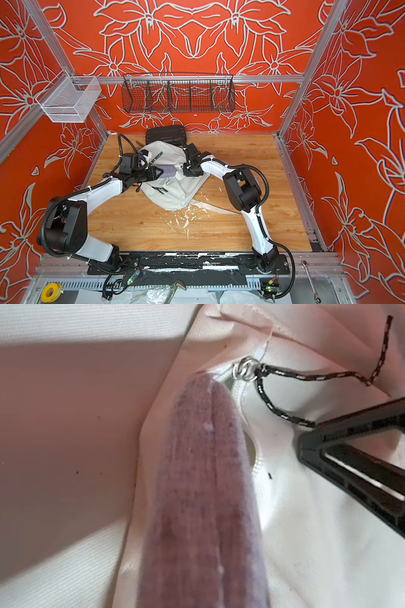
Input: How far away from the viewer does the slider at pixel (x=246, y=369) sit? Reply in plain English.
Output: The slider at pixel (x=246, y=369) lies at roughly 199 mm from the camera.
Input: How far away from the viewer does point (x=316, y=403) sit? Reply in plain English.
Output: Point (x=316, y=403) lies at roughly 225 mm from the camera.
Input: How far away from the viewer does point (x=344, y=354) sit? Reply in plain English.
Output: Point (x=344, y=354) lies at roughly 243 mm from the camera.
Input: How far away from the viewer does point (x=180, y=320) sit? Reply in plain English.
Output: Point (x=180, y=320) lies at roughly 190 mm from the camera.
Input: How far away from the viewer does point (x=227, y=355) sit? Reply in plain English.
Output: Point (x=227, y=355) lies at roughly 197 mm from the camera.
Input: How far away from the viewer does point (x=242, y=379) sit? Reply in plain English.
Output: Point (x=242, y=379) lies at roughly 198 mm from the camera.
